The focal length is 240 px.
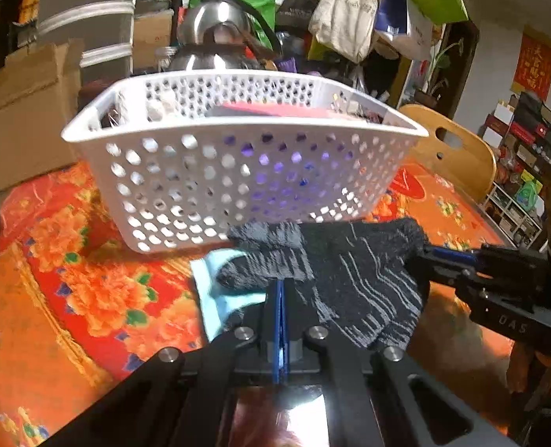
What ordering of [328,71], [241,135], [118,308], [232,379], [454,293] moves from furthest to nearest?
[328,71]
[454,293]
[118,308]
[241,135]
[232,379]

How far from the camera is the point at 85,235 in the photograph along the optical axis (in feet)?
0.639

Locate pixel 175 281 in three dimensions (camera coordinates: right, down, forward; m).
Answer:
(-0.083, 0.048, 0.184)

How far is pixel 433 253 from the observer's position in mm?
161

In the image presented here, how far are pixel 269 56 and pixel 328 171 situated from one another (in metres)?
0.261

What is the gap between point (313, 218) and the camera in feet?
0.738

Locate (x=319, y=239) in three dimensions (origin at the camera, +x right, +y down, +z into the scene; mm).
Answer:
(32, 12, 173)

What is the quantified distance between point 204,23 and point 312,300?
390mm

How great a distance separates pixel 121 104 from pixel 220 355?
0.873 feet

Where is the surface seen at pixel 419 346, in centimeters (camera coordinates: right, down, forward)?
(12.5, 10.8, 16.3)

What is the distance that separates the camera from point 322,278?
15.2 centimetres

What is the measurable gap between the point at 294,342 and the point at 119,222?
5.92 inches

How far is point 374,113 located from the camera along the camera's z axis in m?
0.254

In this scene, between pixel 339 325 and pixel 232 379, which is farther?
pixel 339 325

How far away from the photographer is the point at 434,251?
162mm

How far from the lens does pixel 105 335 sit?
0.440 ft

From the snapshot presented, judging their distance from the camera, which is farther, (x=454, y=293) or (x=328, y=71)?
(x=328, y=71)

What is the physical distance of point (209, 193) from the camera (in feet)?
0.518

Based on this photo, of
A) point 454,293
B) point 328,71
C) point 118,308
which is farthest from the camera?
point 328,71

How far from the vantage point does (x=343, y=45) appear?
0.639 meters

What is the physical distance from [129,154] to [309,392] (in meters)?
0.168

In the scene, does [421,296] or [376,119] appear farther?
[376,119]

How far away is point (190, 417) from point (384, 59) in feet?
3.692
